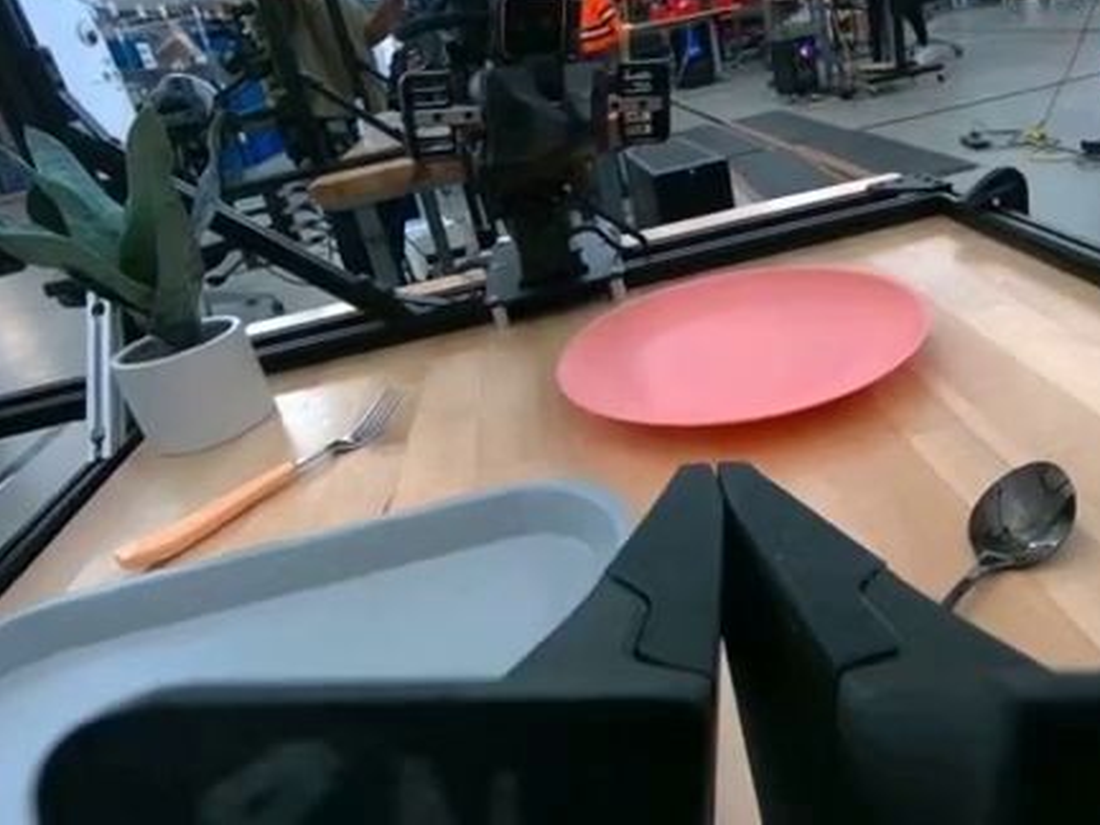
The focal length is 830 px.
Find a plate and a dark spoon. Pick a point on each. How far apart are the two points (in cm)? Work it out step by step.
Plate: pixel (742, 345), depth ≈ 59.5 cm
Dark spoon: pixel (1024, 510), depth ≈ 34.8 cm
Offset across the image ≈ 11.9 cm
Depth offset = 59.5 − 34.8 = 24.7 cm
Straight-line distance = √(offset across the image² + depth offset²) = √(11.9² + 24.7²) = 27.4 cm
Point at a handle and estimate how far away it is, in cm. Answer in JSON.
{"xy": [159, 546], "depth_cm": 47.7}
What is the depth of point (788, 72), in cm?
508.4
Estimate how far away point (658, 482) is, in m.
0.450
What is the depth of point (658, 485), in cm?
44.7
